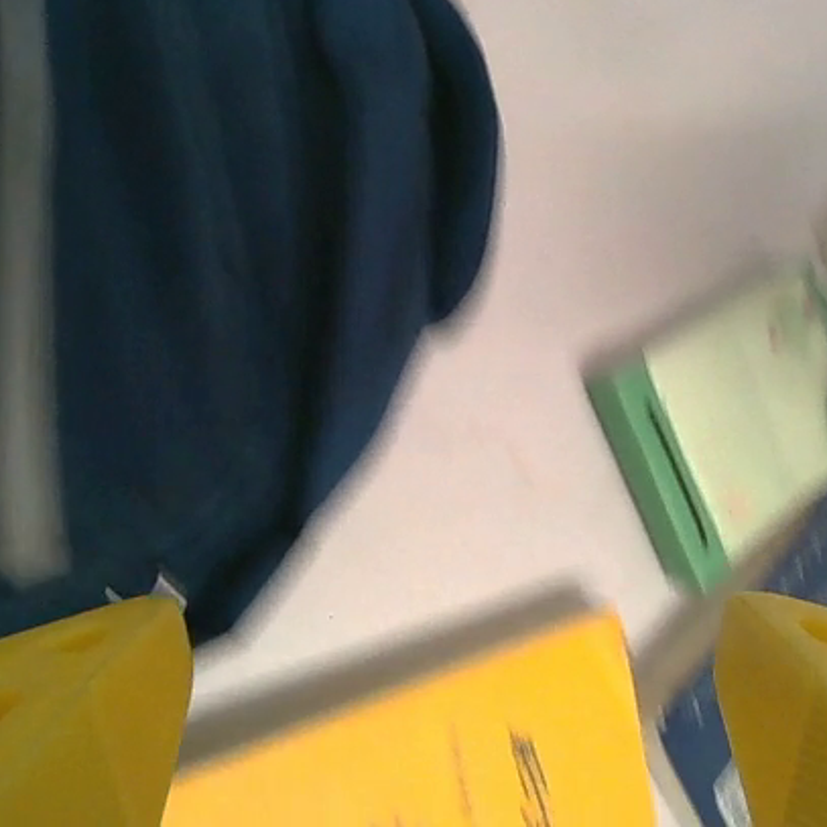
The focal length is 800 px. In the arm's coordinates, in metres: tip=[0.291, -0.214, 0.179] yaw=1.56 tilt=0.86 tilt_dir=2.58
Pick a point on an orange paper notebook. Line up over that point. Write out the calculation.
Orange paper notebook: at (439, 746)
Spot straight below the gripper: (206, 593)
Offset right in the image: about 0.084 m
Offset up in the image: about -0.048 m
Image right, in the arm's axes = (cos(yaw), sin(yaw)) = (cos(1.56), sin(1.56)) = (0.011, 1.000)
Image up, in the arm's axes = (-sin(yaw), cos(yaw)) = (-1.000, 0.011)
Move = offset right * image right + offset up * image up = 0.084 * (0.011, 1.000) + (-0.048) * (-1.000, 0.011) = (0.049, 0.083) m
Target = tip + move = (0.291, -0.214) + (0.049, 0.083) = (0.340, -0.131) m
Length of the move = sqrt(0.049^2 + 0.083^2) = 0.096 m
Lined up already (within 0.02 m)? 0.096 >= 0.02, so no
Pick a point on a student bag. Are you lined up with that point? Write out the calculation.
Student bag: at (155, 198)
Spot straight below the gripper: (206, 593)
Offset right in the image: about -0.024 m
Offset up in the image: about 0.082 m
Image right, in the arm's axes = (cos(yaw), sin(yaw)) = (cos(1.56), sin(1.56)) = (0.011, 1.000)
Image up, in the arm's axes = (-sin(yaw), cos(yaw)) = (-1.000, 0.011)
Move = offset right * image right + offset up * image up = -0.024 * (0.011, 1.000) + 0.082 * (-1.000, 0.011) = (-0.082, -0.023) m
Target = tip + move = (0.291, -0.214) + (-0.082, -0.023) = (0.209, -0.237) m
Length of the move = sqrt((-0.082)^2 + (-0.023)^2) = 0.085 m
Lined up (within 0.02 m)? 0.085 >= 0.02, so no
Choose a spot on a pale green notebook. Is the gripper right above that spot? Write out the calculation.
Pale green notebook: at (736, 431)
Spot straight below the gripper: (206, 593)
Offset right in the image: about 0.231 m
Offset up in the image: about 0.058 m
Image right, in the arm's axes = (cos(yaw), sin(yaw)) = (cos(1.56), sin(1.56)) = (0.011, 1.000)
Image up, in the arm's axes = (-sin(yaw), cos(yaw)) = (-1.000, 0.011)
Move = offset right * image right + offset up * image up = 0.231 * (0.011, 1.000) + 0.058 * (-1.000, 0.011) = (-0.055, 0.232) m
Target = tip + move = (0.291, -0.214) + (-0.055, 0.232) = (0.236, 0.018) m
Length of the move = sqrt((-0.055)^2 + 0.232^2) = 0.238 m
Lined up (within 0.02 m)? 0.238 >= 0.02, so no
